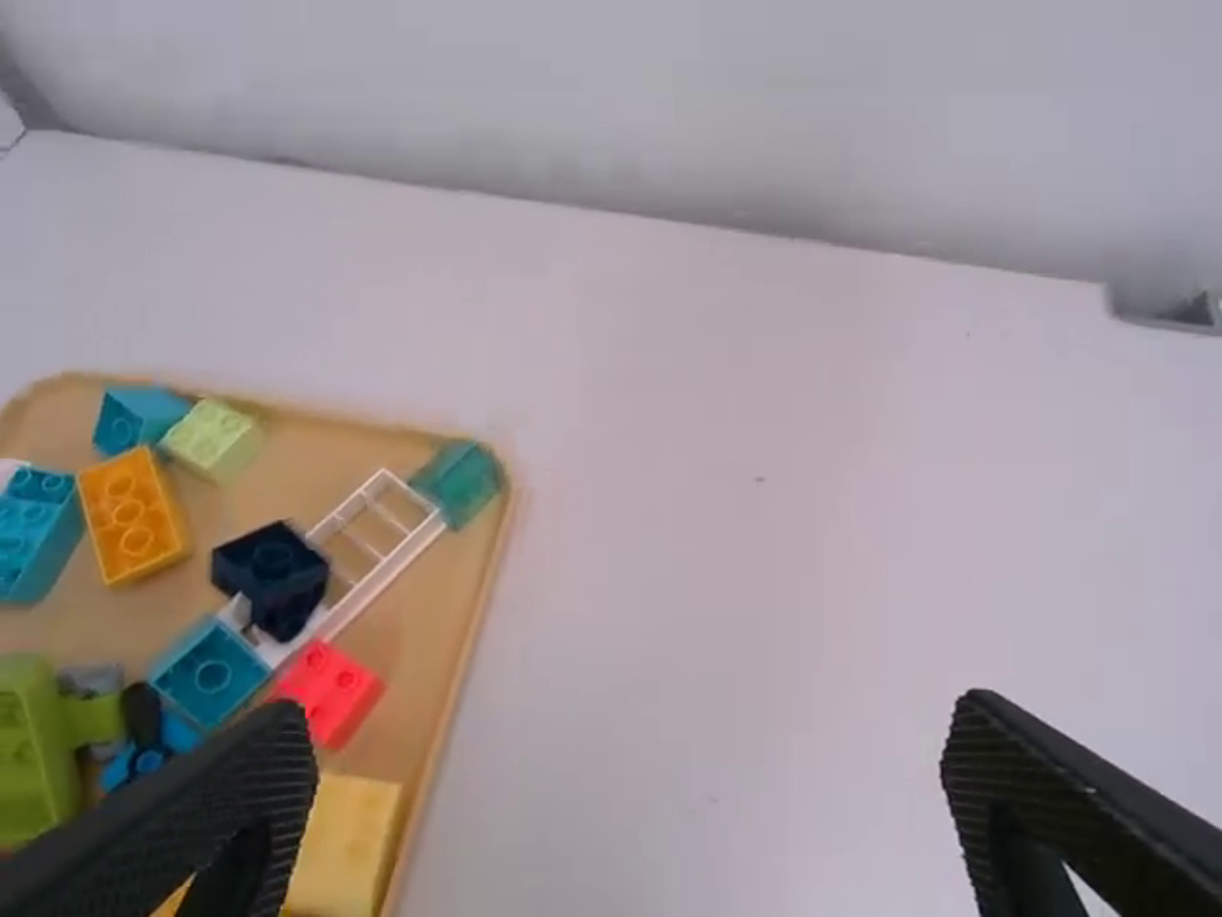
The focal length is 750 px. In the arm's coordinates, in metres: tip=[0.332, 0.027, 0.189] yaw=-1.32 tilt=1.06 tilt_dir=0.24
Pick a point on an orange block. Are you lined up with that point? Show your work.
Orange block: at (132, 518)
Where the gripper would land if lowered vertically: (618, 897)
Error right in the image ≈ -0.223 m
Error up in the image ≈ 0.148 m
Image right, in the arm's axes = (cos(yaw), sin(yaw)) = (cos(-1.32), sin(-1.32)) = (0.248, -0.969)
Image up, in the arm's axes = (-sin(yaw), cos(yaw)) = (0.969, 0.248)
Move = error right × image right + error up × image up = -0.223 × (0.248, -0.969) + 0.148 × (0.969, 0.248) = (0.088, 0.253) m
New position = tip + move = (0.332, 0.027) + (0.088, 0.253) = (0.420, 0.280) m
Distance to move = √(0.088² + 0.253²) = 0.268 m
Lined up (within 0.02 m)? 0.268 ≥ 0.02, so no
